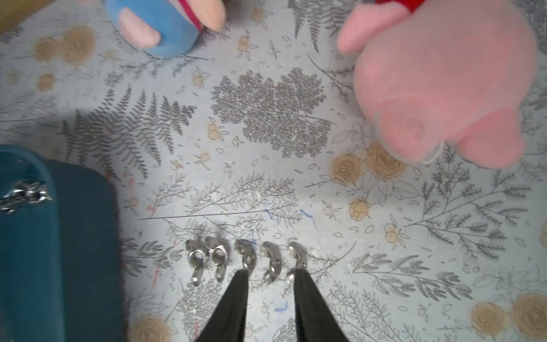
Give the depth of the teal plastic storage box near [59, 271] relative to the camera. Use m. 0.137
Looking at the gripper, is the teal plastic storage box off to its left or its right? left
